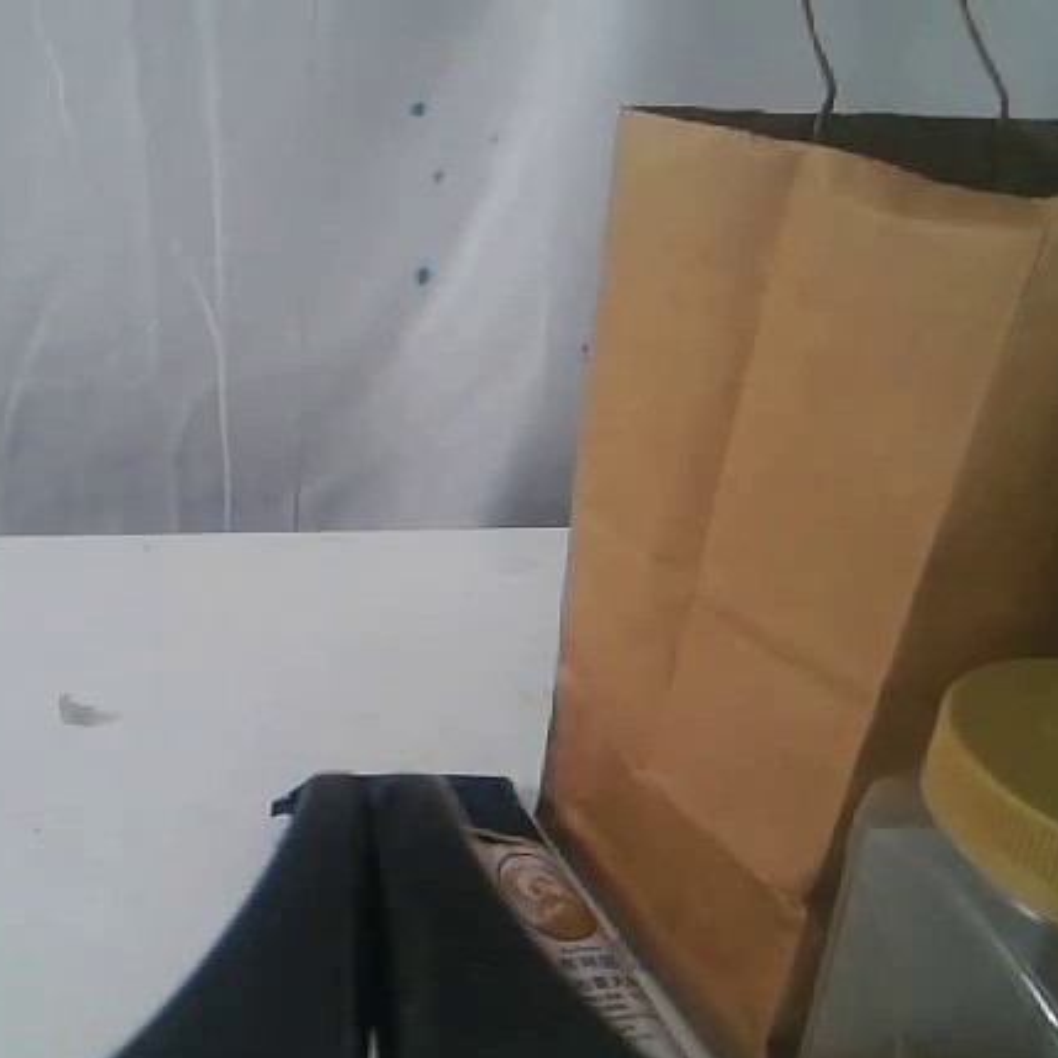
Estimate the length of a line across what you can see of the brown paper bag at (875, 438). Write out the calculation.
Actual size ~ 19.3 cm
Endpoints: (822, 935), (904, 170)
Size in the image = sqrt((904 - 822)**2 + (935 - 170)**2) = 769 px
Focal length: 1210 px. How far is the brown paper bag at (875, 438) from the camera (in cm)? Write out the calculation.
Depth = focal length * actual size / size in the image = 1210 * 19.3 / 769 = 30.4 cm
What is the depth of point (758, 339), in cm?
31.3
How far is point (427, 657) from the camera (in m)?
0.597
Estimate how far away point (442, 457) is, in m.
0.806
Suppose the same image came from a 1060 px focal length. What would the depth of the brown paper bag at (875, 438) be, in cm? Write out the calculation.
Depth = focal length * actual size / size in the image = 1060 * 19.3 / 769 = 26.6 cm
